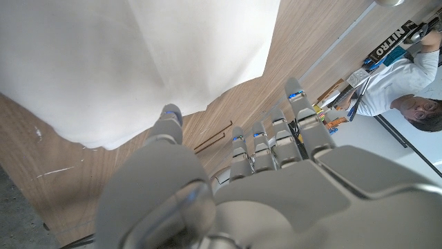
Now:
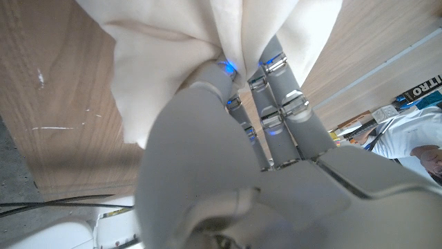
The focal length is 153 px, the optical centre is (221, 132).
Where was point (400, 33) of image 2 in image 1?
[342, 14]
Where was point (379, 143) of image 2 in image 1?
[361, 104]
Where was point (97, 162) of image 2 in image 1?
[101, 190]
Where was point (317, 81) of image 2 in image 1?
[283, 69]
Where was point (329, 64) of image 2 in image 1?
[288, 54]
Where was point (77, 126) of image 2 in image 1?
[77, 164]
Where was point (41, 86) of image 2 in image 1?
[40, 139]
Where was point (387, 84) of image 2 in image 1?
[347, 55]
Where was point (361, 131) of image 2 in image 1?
[342, 98]
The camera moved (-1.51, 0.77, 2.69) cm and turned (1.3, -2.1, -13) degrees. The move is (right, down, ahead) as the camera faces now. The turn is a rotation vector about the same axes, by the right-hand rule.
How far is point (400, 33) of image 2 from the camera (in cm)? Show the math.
Match in image 1: (342, 14)
Lens distortion: small, but non-square pixels can throw off triangulation
Depth ≈ 22.0 cm
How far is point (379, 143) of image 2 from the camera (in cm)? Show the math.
Match in image 1: (361, 104)
Lens distortion: small
Corrected for the turn = (361, 104) rotated by (-1.3, 2.1, 13) degrees = (374, 141)
Shift in x = 374 - 379 = -5 px, too small to triangulate
Depth ≈ 123.9 cm
